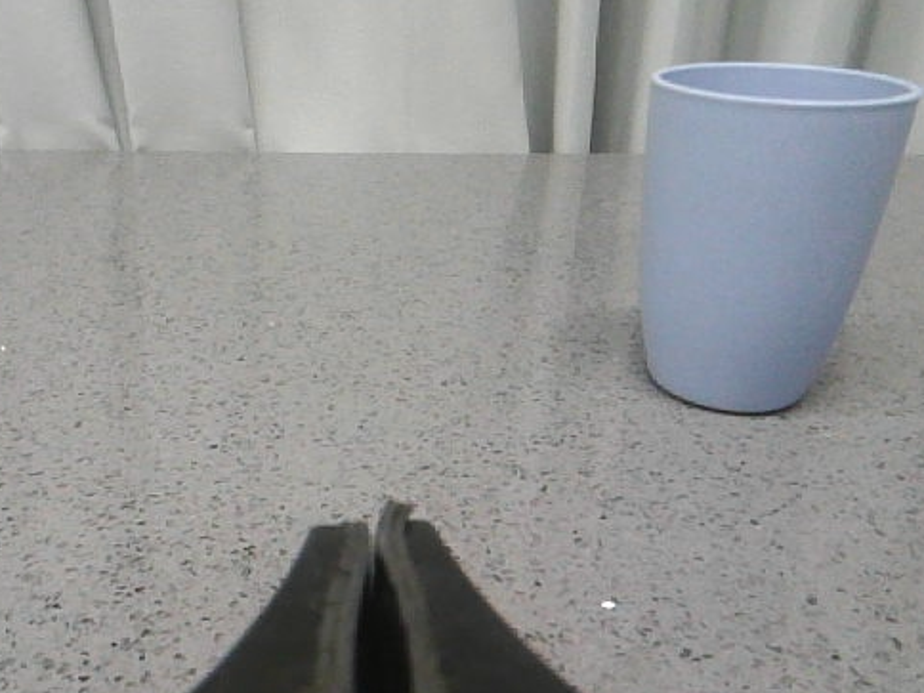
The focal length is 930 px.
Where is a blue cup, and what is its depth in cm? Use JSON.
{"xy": [774, 159], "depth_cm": 26.8}
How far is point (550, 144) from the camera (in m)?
0.688
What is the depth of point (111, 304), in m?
0.405
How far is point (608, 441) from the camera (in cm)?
30.2
